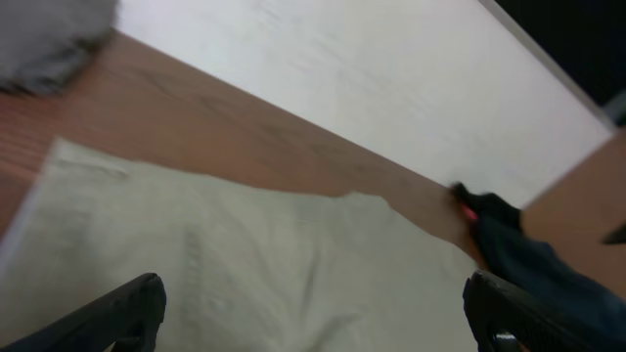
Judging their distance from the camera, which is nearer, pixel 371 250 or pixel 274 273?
pixel 274 273

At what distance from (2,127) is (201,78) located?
297 millimetres

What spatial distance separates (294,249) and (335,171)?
22.3 cm

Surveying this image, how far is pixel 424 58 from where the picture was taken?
603 mm

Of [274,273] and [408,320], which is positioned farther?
[408,320]

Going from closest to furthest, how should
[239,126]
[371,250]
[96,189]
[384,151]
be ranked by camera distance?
[96,189]
[371,250]
[239,126]
[384,151]

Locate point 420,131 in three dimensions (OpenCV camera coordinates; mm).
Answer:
(236, -102, 713)

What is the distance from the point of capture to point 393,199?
60.1cm

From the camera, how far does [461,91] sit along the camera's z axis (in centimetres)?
66.7

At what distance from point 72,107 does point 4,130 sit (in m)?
0.07

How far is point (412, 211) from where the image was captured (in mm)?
611

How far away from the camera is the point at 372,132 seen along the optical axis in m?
0.69

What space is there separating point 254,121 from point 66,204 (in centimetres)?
31.3

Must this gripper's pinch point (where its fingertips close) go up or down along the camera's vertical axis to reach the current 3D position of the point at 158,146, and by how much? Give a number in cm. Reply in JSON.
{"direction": "up", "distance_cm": 6.8}

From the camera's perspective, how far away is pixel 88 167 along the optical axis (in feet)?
0.90

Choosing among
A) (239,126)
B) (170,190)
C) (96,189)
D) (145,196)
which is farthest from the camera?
(239,126)

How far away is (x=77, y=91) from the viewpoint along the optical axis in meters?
0.34

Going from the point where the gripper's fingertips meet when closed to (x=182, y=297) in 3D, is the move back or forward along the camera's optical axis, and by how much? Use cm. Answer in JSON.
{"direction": "forward", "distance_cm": 14.4}

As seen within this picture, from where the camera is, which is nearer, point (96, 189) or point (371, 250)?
point (96, 189)

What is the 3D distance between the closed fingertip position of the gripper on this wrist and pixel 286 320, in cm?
20.7

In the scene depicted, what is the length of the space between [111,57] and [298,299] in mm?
396

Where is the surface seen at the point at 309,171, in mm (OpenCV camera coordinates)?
(-8, -8, 499)

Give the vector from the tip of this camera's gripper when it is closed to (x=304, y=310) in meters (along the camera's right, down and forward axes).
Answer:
(-0.009, 0.092, 0.203)

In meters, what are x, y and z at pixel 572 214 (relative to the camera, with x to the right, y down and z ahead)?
(0.715, 0.105, 0.870)

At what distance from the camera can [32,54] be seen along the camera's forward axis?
0.964 ft

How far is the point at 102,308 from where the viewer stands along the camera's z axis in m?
0.07

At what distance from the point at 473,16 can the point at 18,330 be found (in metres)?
0.71
